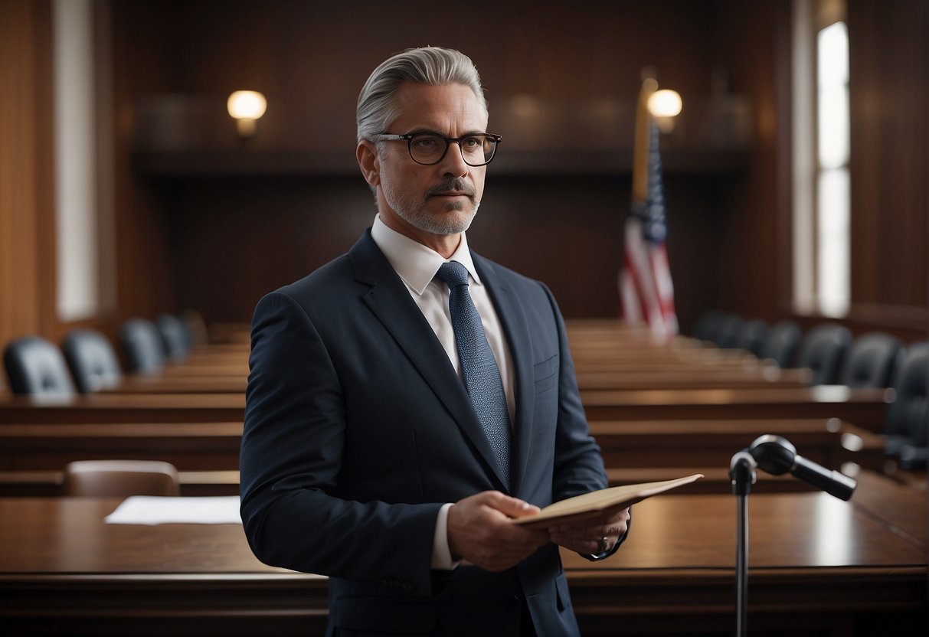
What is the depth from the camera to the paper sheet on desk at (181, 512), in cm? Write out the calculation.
Opposite edges: (106, 516), (241, 516)
True size across the line of sight ≈ 32.3 cm
Size in the image = 241 - 106 = 135 px
Focal length ≈ 970 px
Distance = focal length × true size / size in the image = 970 × 32.3 / 135 = 232.1 cm
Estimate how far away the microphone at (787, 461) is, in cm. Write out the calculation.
Opposite edges: (750, 443), (852, 494)
True size across the line of sight ≈ 17.9 cm
Size in the image = √((852 - 750)² + (494 - 443)²) = 114 px
Distance = focal length × true size / size in the image = 970 × 17.9 / 114 = 152.3 cm
